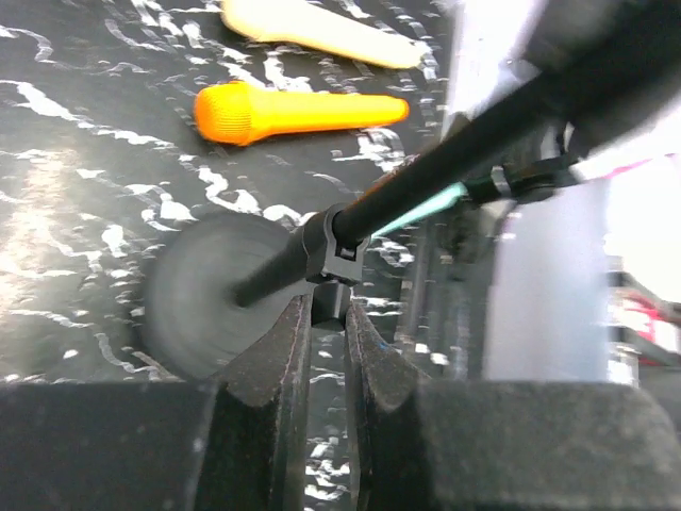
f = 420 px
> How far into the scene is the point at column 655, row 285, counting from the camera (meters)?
Looks like 0.892 meters.
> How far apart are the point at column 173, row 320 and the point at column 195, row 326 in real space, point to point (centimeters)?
Close to 1.5 centimeters.
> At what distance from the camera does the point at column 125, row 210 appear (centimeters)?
Roughly 30.2 centimeters.
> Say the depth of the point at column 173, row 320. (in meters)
About 0.294 meters.
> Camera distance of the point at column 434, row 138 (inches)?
Depth: 20.9 inches.
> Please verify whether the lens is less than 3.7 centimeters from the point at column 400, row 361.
no
